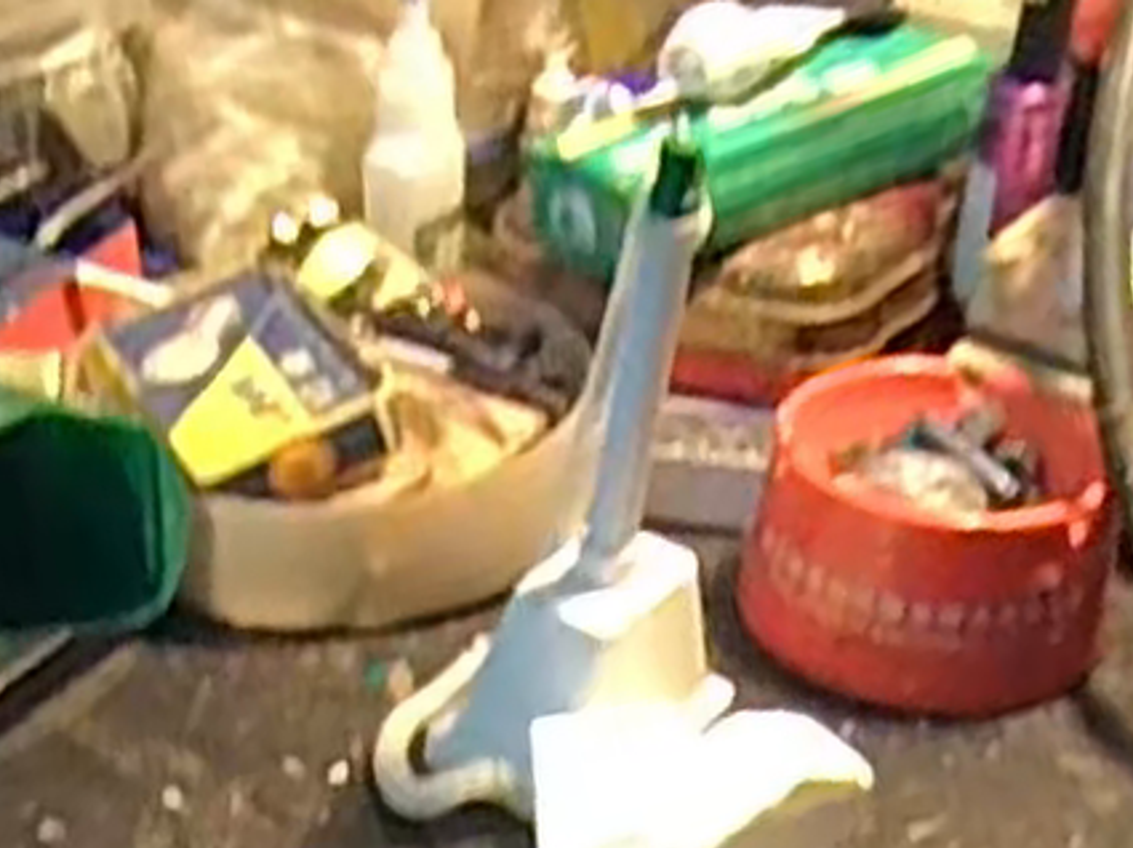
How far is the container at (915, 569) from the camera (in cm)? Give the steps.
Edges: (740, 550), (1116, 550)
True size ≈ 8.8 cm
Size in the image = 1116 - 740 = 376 px
Focal length ≈ 1960 px
Depth = focal length · true size / size in the image = 1960 · 8.8 / 376 = 45.9 cm
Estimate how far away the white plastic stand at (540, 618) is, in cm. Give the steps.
Edges: (702, 157), (386, 807)
True size ≈ 14.1 cm
Size in the image = √((702 - 386)² + (807 - 157)²) = 723 px
Depth = focal length · true size / size in the image = 1960 · 14.1 / 723 = 38.2 cm
